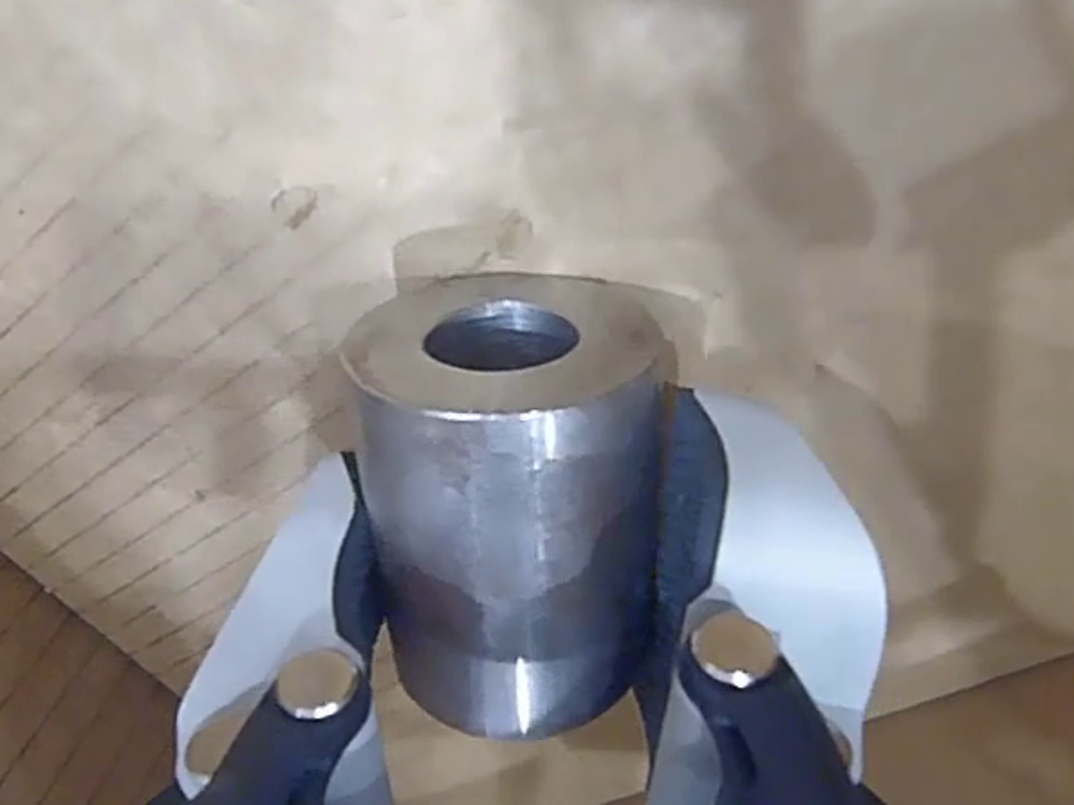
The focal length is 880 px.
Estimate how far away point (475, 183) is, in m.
0.113
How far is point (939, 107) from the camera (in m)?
0.102
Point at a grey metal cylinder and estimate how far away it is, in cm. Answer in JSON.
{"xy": [504, 517], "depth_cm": 9.4}
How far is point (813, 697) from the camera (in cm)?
8.8
